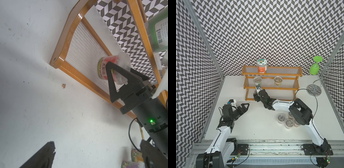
Compared with the fingertips, the seed container located at [112, 59] sits off to the side by 45mm right.
To be level with the seed container located at [112, 59], the gripper must still advance 164mm.
In image space, the end effector points at the seed container located at [112, 59] after moving up.
